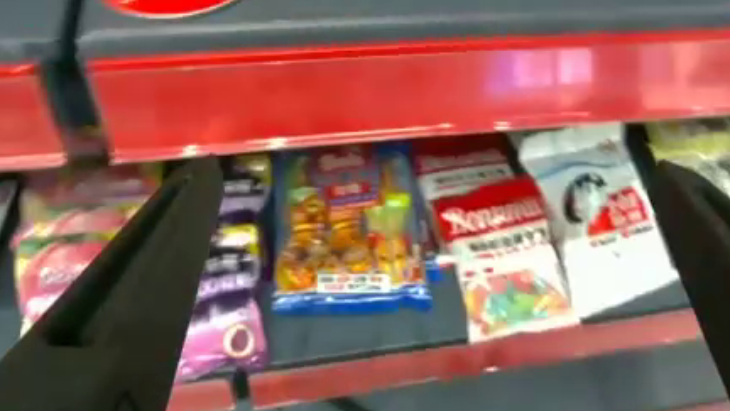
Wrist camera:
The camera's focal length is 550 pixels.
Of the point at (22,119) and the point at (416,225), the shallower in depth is the point at (22,119).
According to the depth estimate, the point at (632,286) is 59.3 centimetres from the camera.
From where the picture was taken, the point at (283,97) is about 21.3 centimetres away.
